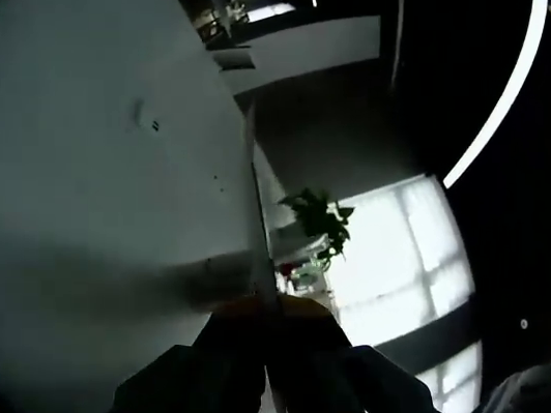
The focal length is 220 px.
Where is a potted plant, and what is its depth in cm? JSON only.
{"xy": [319, 216], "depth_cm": 102.4}
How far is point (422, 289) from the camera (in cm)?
195.3
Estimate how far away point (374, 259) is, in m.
2.246
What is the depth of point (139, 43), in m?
0.246
